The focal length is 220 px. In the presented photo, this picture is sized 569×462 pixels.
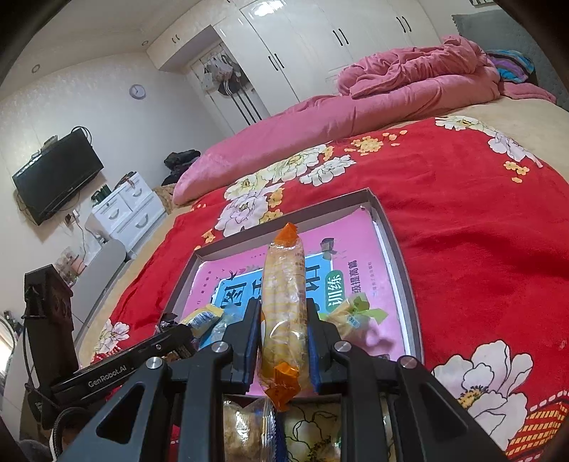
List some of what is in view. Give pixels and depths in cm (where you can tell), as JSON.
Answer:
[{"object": "wall television", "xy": [56, 178]}, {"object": "long clear-and-orange biscuit pack", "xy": [285, 306]}, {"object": "round clock", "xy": [138, 91], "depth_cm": 162.9}]

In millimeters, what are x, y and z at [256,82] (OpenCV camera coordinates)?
(-303, -1937, 1996)

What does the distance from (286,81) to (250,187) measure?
2241 millimetres

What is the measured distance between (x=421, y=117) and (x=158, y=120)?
266.8 centimetres

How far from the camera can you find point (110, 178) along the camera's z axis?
57.00 inches

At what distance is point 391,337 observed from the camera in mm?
145

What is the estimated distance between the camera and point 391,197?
248mm

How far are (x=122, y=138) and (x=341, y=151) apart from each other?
226.1cm

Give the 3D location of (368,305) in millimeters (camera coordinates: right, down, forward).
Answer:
(62, 40, 144)

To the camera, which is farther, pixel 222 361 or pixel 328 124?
pixel 328 124

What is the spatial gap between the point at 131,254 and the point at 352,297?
156.4 centimetres

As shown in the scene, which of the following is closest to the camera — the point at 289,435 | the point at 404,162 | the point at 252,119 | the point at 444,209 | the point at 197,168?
the point at 289,435

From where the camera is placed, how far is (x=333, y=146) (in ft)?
1.434

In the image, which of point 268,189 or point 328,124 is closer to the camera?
point 268,189

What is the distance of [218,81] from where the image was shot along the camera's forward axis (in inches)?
95.00

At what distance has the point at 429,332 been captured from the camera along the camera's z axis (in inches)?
5.11

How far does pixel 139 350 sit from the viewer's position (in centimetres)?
12.4

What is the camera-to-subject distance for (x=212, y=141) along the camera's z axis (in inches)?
110.25
